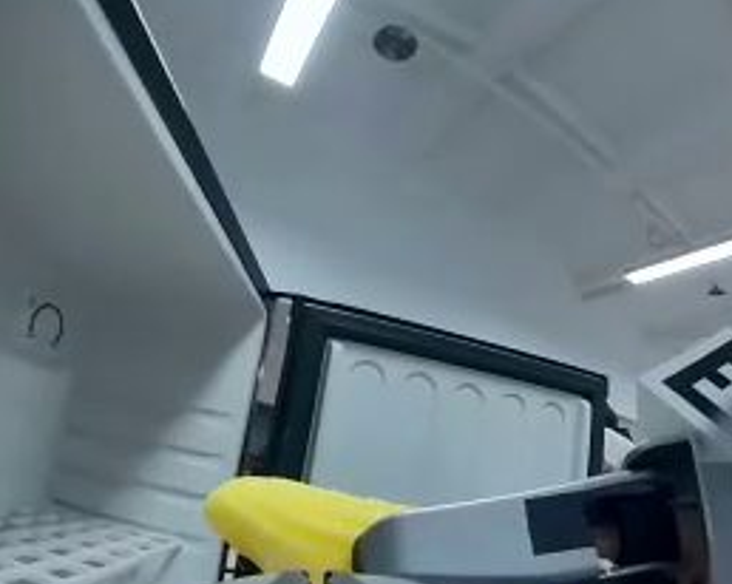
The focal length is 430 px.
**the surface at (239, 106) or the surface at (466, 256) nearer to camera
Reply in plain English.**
Of the surface at (466, 256) and the surface at (239, 106), the one nearer the lens is the surface at (239, 106).

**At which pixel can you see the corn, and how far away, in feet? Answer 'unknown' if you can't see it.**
(293, 520), 0.5 ft

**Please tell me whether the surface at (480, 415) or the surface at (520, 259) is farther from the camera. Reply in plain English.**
Comparing the surface at (480, 415) with the surface at (520, 259), the object at greater depth is the surface at (520, 259).

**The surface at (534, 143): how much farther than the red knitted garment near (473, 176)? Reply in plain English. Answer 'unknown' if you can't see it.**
unknown

